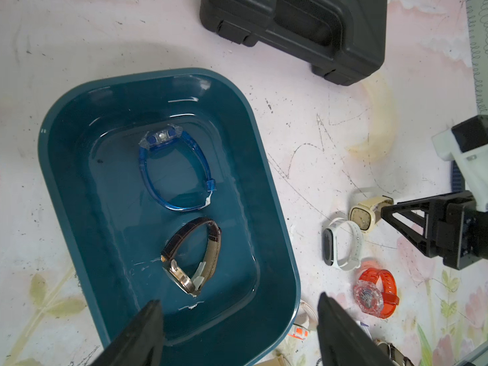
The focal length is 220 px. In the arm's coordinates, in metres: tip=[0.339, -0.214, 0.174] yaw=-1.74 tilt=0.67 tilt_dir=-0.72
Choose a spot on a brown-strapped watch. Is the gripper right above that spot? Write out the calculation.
Brown-strapped watch: at (180, 276)
Going straight down, the gripper lands at: (185, 250)
Offset right in the picture ≈ -0.008 m
Offset up in the picture ≈ -0.018 m
Picture right, in the arm's axes = (cos(yaw), sin(yaw)) = (cos(-1.74), sin(-1.74)) = (-0.168, -0.986)
Picture up, in the arm's axes = (-sin(yaw), cos(yaw)) = (0.986, -0.168)
Move = offset right * picture right + offset up * picture up = -0.008 * (-0.168, -0.986) + (-0.018) * (0.986, -0.168) = (-0.016, 0.011) m
Target = tip + move = (0.339, -0.214) + (-0.016, 0.011) = (0.323, -0.203) m
Distance to move = sqrt((-0.016)^2 + 0.011^2) = 0.019 m
Lined up (within 0.02 m)? 0.019 < 0.02, so yes
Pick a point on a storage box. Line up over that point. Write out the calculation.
Storage box: at (72, 185)
Going straight down, the gripper lands at: (185, 250)
Offset right in the picture ≈ -0.092 m
Offset up in the picture ≈ 0.058 m
Picture right, in the arm's axes = (cos(yaw), sin(yaw)) = (cos(-1.74), sin(-1.74)) = (-0.168, -0.986)
Picture up, in the arm's axes = (-sin(yaw), cos(yaw)) = (0.986, -0.168)
Move = offset right * picture right + offset up * picture up = -0.092 * (-0.168, -0.986) + 0.058 * (0.986, -0.168) = (0.073, 0.081) m
Target = tip + move = (0.339, -0.214) + (0.073, 0.081) = (0.412, -0.133) m
Distance to move = sqrt(0.073^2 + 0.081^2) = 0.109 m
Lined up before the move (within 0.02 m)? 0.109 >= 0.02, so no
